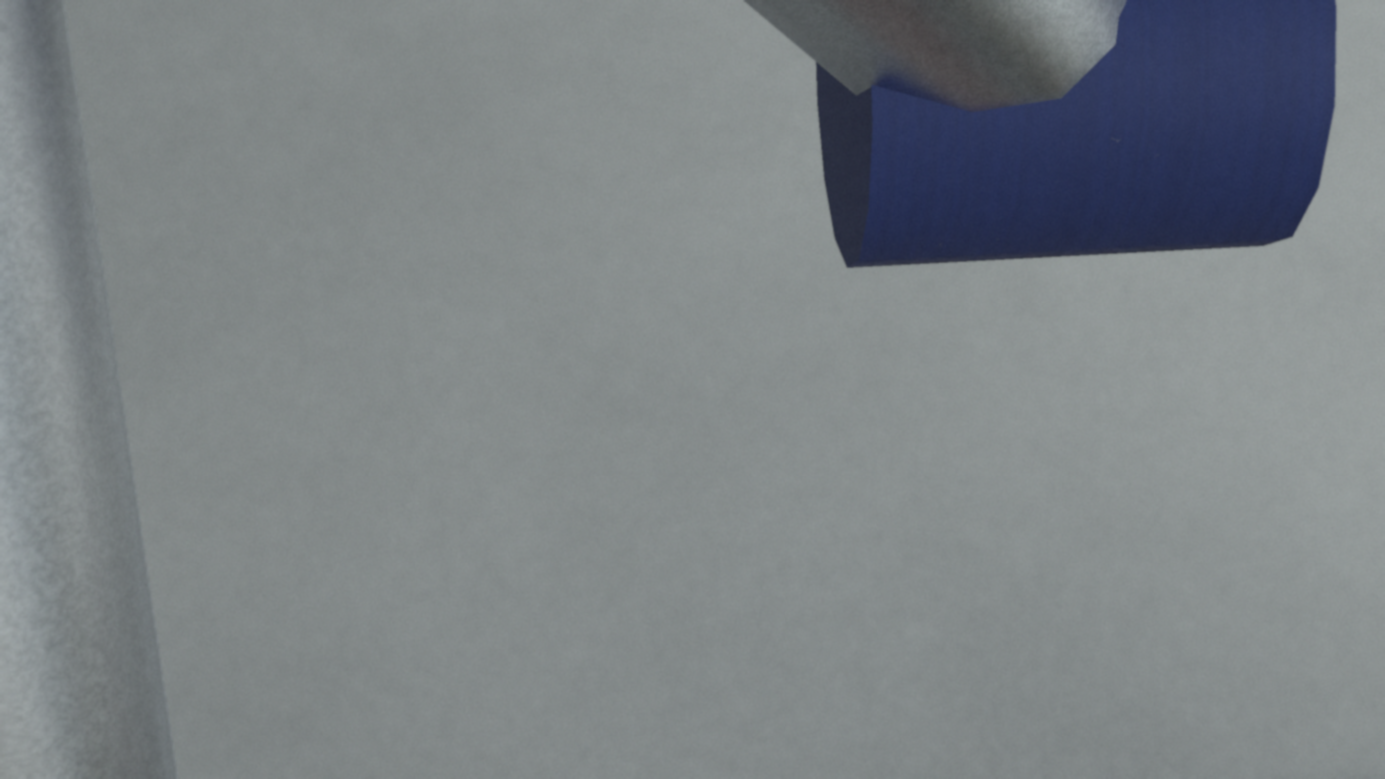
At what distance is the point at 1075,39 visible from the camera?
287 millimetres

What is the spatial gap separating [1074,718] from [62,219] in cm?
34.7

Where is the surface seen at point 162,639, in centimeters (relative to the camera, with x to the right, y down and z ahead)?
(-12.6, 6.0, 51.0)

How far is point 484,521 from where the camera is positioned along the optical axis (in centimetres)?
53.4

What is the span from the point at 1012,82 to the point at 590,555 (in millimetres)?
262

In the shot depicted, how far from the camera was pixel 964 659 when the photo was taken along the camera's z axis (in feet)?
1.668

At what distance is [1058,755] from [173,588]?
215 mm

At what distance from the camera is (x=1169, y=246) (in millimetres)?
320

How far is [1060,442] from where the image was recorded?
55.3 cm

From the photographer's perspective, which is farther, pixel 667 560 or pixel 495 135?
pixel 495 135

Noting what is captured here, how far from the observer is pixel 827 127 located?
338mm

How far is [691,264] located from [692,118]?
0.061m

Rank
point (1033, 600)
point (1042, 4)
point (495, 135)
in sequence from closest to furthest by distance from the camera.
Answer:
point (1042, 4), point (1033, 600), point (495, 135)

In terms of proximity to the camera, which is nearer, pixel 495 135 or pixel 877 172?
pixel 877 172

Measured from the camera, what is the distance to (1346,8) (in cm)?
67.1

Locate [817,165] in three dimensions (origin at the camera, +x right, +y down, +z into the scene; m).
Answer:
(0.036, -0.065, 0.621)

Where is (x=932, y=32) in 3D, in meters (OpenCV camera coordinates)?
(0.031, -0.046, 0.277)

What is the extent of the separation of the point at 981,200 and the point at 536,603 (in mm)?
244

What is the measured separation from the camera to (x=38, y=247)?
0.636 feet

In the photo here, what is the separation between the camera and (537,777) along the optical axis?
0.486 meters

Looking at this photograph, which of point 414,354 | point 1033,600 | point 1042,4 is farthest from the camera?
point 414,354

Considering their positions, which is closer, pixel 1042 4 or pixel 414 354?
pixel 1042 4

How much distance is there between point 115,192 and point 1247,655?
33.6 centimetres
